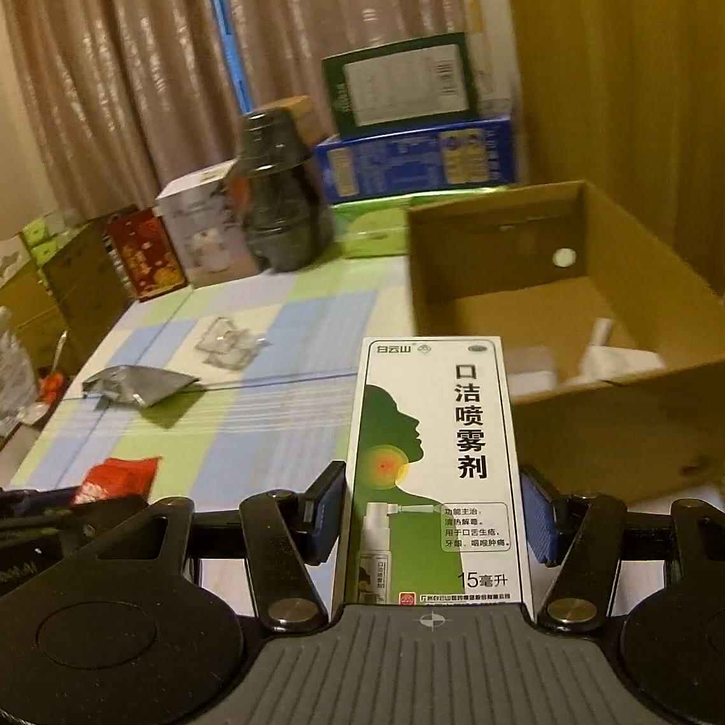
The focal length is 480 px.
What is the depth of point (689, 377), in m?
0.25
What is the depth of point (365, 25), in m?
1.28
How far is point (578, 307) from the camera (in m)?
0.54
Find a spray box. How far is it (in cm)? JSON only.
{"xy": [434, 517], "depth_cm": 12.5}
